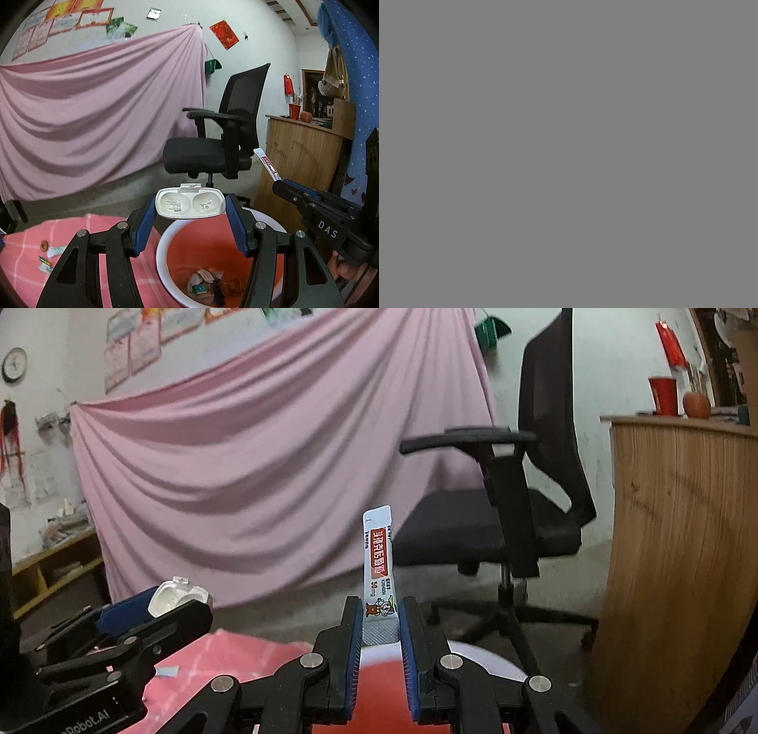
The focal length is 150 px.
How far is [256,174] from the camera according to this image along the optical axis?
1.570 m

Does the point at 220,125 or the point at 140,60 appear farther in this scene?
the point at 140,60

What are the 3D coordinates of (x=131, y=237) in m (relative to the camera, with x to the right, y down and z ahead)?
(-0.033, 0.043, 0.068)

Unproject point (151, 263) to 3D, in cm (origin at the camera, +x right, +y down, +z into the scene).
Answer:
(-6.7, 17.7, 19.6)

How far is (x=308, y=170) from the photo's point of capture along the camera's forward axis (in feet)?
1.605

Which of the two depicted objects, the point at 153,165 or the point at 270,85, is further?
the point at 270,85

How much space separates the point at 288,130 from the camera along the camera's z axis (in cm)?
54.7

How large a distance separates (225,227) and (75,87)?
1065 millimetres

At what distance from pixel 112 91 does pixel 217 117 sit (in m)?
0.723

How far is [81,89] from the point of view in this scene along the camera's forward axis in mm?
645

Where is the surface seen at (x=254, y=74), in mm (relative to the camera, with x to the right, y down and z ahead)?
(339, -454, 615)

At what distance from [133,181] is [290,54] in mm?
3625

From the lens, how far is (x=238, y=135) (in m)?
0.517

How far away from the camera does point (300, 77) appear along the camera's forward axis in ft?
7.443

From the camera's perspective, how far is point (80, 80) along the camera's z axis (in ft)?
1.998

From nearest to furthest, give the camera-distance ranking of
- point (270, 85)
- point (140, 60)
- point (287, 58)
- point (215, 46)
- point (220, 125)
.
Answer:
point (220, 125), point (140, 60), point (215, 46), point (270, 85), point (287, 58)

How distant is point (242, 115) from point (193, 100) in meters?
0.506

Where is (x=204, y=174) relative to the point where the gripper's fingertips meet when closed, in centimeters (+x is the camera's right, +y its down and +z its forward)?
(13.8, 10.9, 129.3)

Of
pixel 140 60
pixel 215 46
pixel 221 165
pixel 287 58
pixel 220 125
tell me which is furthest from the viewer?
pixel 287 58

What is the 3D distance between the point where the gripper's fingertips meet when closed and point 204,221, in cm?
23.4

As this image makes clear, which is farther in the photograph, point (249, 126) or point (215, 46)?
point (215, 46)

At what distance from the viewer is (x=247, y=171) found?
5.310 feet

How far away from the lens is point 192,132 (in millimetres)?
1138

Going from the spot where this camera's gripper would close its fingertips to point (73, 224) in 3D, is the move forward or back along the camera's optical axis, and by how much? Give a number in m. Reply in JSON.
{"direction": "forward", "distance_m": 0.100}

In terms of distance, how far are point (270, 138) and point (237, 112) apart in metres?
0.247

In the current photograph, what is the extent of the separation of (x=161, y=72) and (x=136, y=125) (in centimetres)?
43.2

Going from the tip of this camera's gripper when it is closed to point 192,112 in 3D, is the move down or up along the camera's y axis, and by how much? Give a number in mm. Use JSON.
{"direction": "up", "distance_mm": 187}
